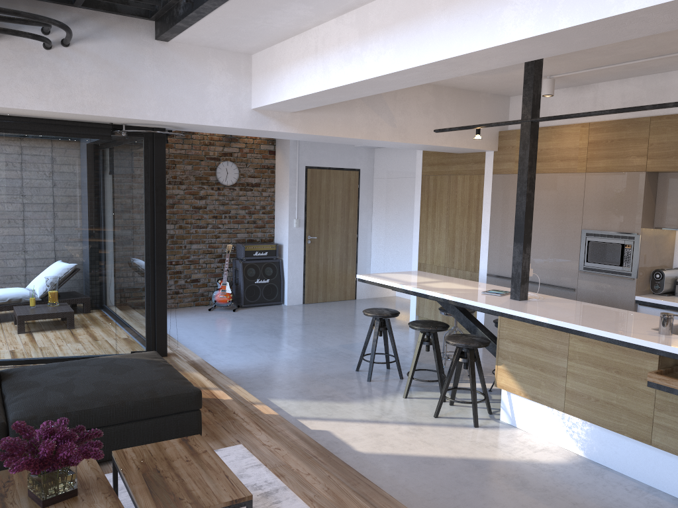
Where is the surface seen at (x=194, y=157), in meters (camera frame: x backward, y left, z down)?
(-8.43, 2.07, -1.51)

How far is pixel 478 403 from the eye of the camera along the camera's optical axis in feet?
16.2

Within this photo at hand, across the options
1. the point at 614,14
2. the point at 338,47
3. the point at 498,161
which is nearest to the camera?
the point at 614,14

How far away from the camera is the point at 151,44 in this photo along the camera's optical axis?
4.51 metres

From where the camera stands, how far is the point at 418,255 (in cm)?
789

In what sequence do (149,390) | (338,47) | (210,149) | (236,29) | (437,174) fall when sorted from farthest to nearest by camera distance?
(210,149)
(437,174)
(236,29)
(338,47)
(149,390)

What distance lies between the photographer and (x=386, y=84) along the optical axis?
3.73 meters

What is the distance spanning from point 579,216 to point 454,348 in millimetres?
2007

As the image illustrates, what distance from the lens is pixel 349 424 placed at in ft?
14.5

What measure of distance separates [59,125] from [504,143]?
4.50 m

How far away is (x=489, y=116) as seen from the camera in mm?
6521

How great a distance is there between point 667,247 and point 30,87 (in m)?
5.57

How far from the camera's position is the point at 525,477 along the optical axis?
144 inches

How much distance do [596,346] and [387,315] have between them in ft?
6.70

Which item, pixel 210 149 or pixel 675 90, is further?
pixel 210 149

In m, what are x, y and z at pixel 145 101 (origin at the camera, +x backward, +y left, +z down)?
(-4.53, 1.50, -1.25)

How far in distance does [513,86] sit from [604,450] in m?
3.75

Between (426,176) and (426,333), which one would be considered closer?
(426,333)

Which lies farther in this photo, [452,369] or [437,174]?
[437,174]

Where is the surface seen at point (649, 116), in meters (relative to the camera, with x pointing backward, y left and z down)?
(-5.17, -2.74, -1.29)

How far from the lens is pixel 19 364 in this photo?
504 centimetres

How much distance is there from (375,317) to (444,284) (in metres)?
0.73

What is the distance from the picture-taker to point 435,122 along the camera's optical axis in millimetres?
6111
